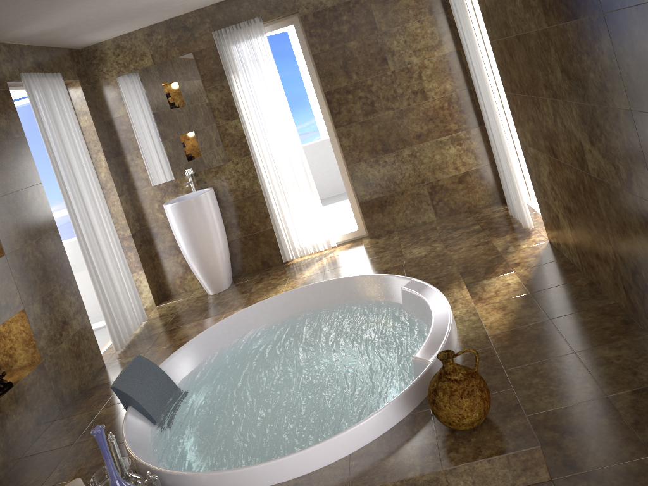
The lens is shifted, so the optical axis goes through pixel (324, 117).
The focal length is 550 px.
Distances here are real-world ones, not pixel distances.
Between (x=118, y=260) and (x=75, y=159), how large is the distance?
36.2 inches

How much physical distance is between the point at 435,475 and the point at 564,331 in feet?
3.71

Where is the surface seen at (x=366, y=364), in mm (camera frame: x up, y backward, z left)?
(-1244, -2749, -215)

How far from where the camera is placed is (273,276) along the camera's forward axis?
488cm

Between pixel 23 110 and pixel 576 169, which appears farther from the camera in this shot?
pixel 23 110

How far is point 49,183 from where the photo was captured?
16.3 feet

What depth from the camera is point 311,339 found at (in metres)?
3.23

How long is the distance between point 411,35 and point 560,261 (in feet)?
7.57

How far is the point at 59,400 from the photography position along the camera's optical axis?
11.5 feet

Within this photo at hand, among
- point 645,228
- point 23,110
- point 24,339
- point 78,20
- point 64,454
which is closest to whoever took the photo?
point 645,228

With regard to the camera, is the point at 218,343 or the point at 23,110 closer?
the point at 218,343

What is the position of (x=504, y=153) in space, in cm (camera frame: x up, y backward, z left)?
(-27, -404, -134)

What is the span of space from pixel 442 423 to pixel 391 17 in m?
3.53

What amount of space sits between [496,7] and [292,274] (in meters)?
2.83

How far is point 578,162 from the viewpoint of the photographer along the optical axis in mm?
2667

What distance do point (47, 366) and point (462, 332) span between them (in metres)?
2.63

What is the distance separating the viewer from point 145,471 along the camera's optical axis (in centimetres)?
228

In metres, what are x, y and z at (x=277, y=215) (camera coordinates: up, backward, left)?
(-0.92, -5.10, 0.43)

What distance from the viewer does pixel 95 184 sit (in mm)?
4615

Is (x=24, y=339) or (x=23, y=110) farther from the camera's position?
(x=23, y=110)

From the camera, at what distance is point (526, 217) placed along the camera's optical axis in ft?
13.3

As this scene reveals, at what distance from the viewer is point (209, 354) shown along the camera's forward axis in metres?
3.43

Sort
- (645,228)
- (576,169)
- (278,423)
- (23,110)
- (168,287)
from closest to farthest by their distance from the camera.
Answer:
(645,228), (278,423), (576,169), (23,110), (168,287)
